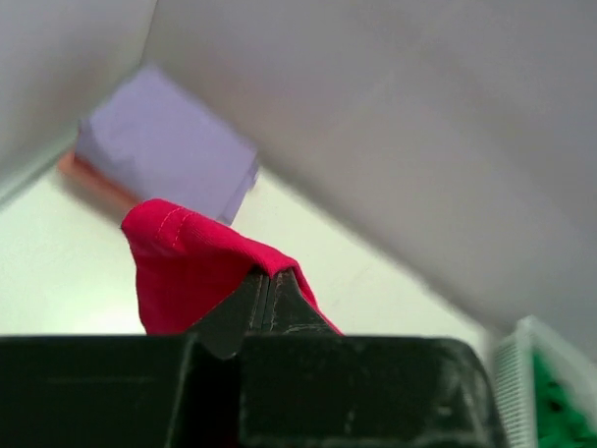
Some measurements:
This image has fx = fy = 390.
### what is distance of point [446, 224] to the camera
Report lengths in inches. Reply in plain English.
Looking through the camera, point [446, 224] is about 30.5 in away.

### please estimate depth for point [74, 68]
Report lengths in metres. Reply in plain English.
Point [74, 68] sits 0.557 m from the camera.

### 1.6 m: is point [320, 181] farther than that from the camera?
Nope

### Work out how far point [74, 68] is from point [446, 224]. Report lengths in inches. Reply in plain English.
The vector from point [74, 68] to point [446, 224] has a length of 27.7 in.

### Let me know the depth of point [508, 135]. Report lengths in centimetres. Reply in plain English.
The distance from the camera to point [508, 135] is 61.3 cm.

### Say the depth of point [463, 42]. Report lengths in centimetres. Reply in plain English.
Point [463, 42] is at a depth of 54.4 cm.

